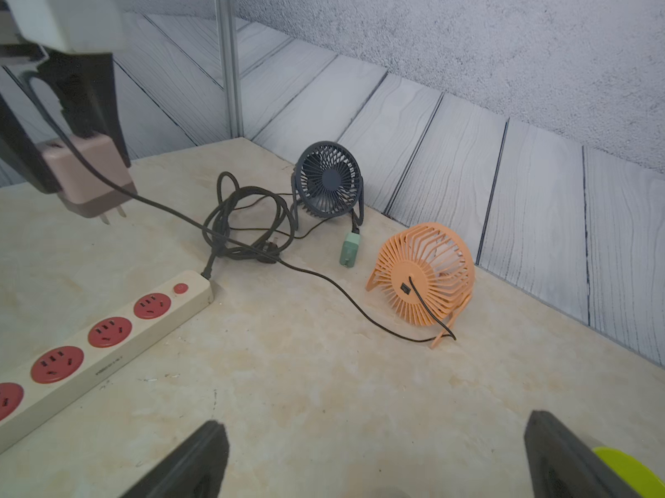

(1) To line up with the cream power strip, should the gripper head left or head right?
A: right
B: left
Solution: B: left
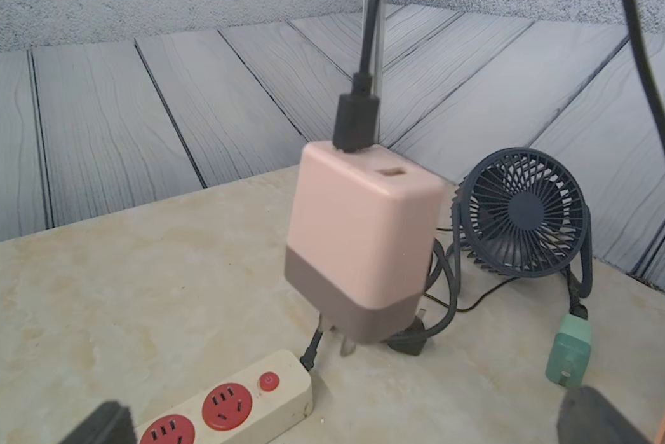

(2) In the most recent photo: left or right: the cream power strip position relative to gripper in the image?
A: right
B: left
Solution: B: left
